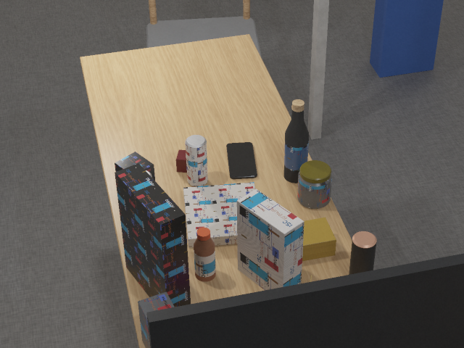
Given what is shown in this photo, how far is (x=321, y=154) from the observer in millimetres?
3767

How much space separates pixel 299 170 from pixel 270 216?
41.2cm

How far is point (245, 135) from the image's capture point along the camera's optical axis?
2.511m

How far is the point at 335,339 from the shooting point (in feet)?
4.656

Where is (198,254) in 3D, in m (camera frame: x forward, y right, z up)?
(2.034, -0.075, -0.180)

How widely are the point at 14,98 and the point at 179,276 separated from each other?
242.2cm

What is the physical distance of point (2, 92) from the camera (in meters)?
4.157

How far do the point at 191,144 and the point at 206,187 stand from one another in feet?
0.388

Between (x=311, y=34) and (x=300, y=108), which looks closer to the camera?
(x=300, y=108)

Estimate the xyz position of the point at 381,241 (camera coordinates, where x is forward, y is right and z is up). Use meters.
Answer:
(3.360, 0.552, -0.250)

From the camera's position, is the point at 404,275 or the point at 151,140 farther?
the point at 151,140

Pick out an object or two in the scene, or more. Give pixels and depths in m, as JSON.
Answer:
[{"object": "can", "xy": [362, 252], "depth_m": 1.984}]

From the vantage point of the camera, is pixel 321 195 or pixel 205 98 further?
pixel 205 98

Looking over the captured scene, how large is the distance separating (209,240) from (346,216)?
1.529 meters

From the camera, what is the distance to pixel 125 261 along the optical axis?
2.106m

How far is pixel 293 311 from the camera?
1354 mm

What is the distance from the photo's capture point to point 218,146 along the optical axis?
2.477 m

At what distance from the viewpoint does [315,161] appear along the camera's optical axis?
7.424ft
